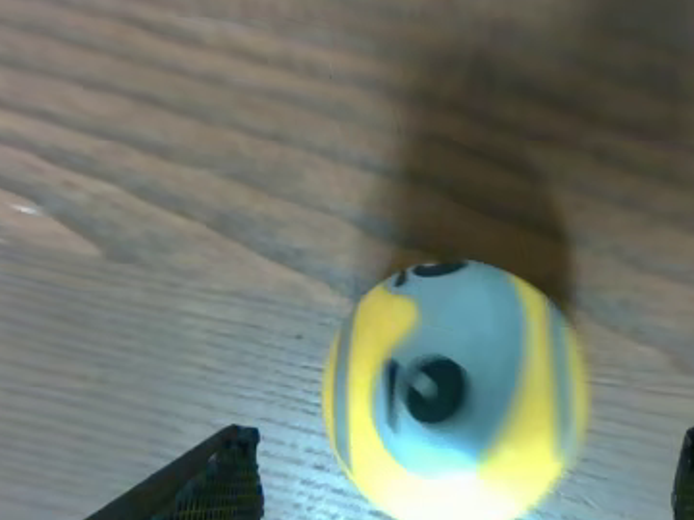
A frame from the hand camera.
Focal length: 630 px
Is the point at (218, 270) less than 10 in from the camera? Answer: yep
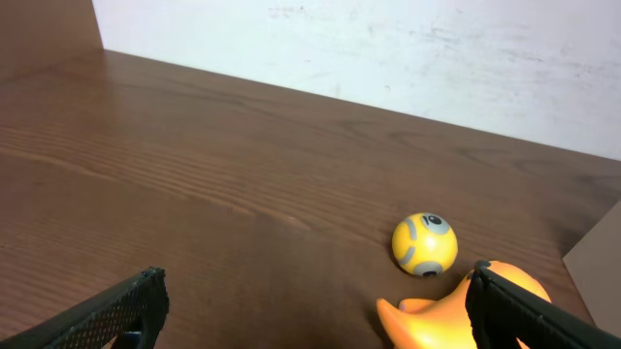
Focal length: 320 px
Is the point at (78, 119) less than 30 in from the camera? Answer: yep
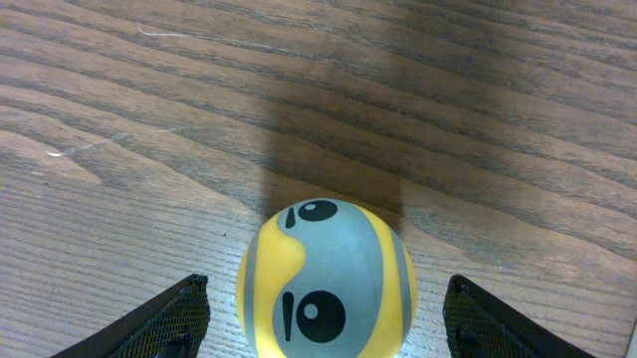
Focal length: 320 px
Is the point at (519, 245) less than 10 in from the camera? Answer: yep
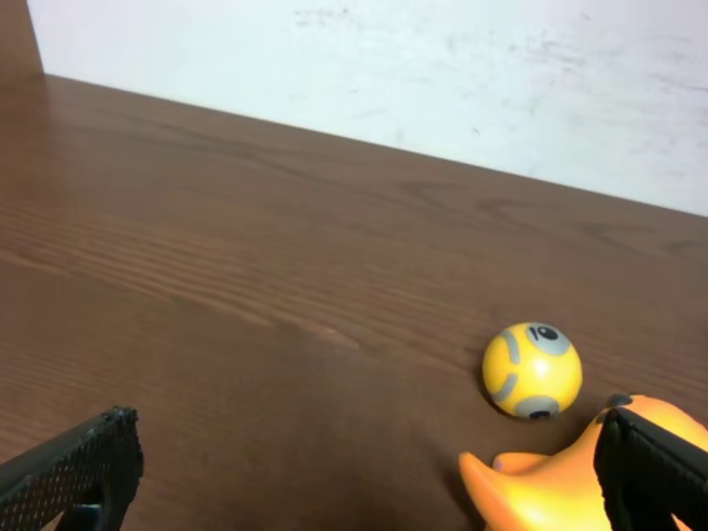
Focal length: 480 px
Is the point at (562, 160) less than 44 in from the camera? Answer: yep
